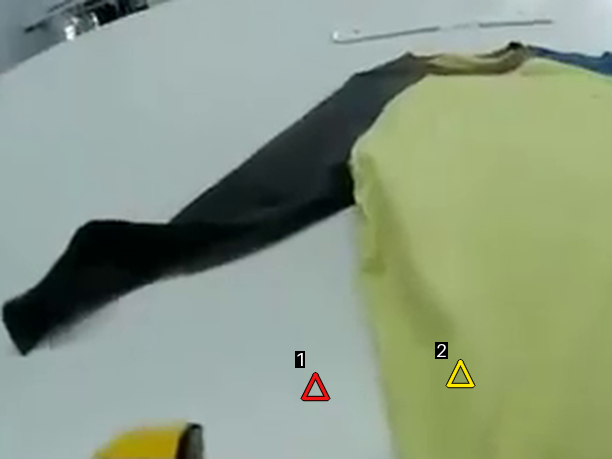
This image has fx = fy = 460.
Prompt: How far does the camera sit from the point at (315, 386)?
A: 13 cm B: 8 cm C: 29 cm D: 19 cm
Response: D

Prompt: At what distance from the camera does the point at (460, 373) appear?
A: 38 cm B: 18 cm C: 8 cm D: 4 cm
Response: B

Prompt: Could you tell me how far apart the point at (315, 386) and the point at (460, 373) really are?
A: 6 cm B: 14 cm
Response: A

